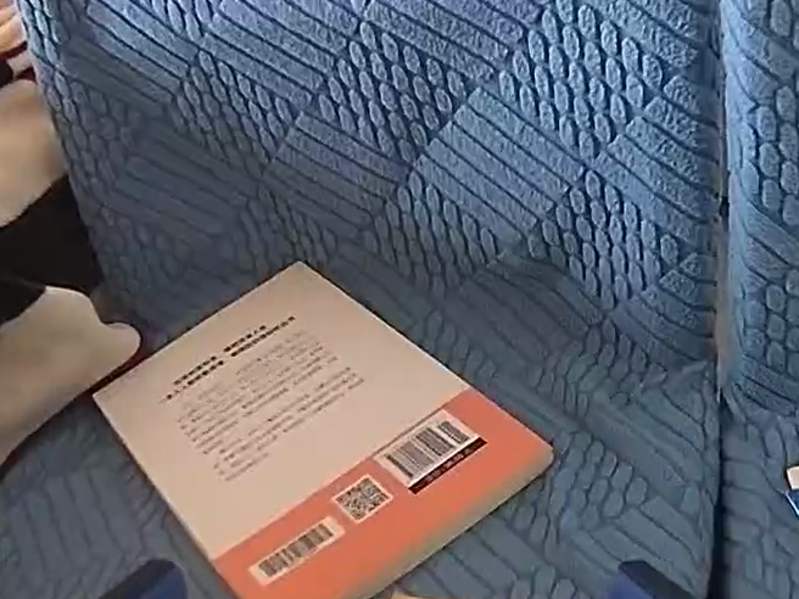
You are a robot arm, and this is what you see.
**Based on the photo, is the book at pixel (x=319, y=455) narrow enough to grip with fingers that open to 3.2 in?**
no

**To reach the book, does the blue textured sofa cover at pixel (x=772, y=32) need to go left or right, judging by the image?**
left

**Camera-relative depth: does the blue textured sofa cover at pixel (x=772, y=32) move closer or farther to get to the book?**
farther

